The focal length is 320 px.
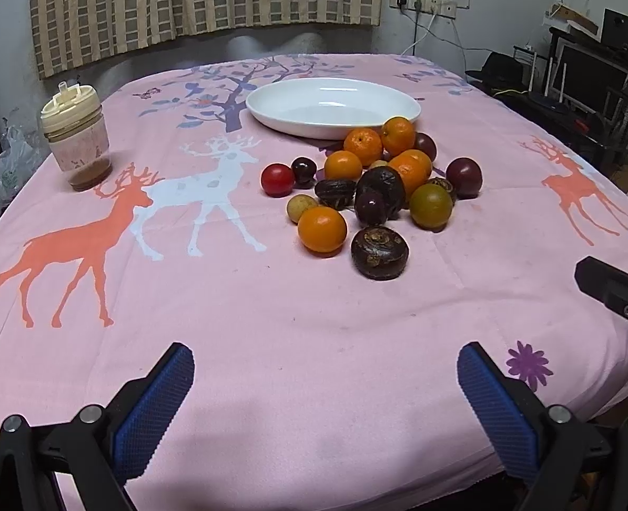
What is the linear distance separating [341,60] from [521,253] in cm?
76.9

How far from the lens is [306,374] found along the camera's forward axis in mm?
172

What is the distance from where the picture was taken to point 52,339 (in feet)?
0.580

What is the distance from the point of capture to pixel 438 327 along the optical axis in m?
0.188

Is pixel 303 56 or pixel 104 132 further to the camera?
pixel 303 56

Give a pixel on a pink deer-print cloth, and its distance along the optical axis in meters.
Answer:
(235, 310), 0.207 meters

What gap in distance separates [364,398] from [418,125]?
41.6 cm

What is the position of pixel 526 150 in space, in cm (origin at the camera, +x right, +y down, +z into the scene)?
(32.6, -16.4, 40.3)

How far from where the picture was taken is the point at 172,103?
531 mm

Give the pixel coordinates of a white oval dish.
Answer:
(277, 108)

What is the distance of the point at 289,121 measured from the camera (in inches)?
13.98

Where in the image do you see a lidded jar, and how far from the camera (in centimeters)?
(76, 142), 28.6 centimeters

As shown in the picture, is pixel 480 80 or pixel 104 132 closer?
pixel 104 132

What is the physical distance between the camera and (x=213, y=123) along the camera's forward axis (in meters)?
0.448

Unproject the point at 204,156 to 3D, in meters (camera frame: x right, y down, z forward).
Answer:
(-0.134, -0.120, 0.367)

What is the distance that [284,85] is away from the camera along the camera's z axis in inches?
19.78

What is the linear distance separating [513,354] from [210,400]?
7.10 inches

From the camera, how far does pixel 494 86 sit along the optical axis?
1.106 meters

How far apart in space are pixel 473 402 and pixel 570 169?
48.2 centimetres

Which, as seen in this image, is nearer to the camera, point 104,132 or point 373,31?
point 104,132
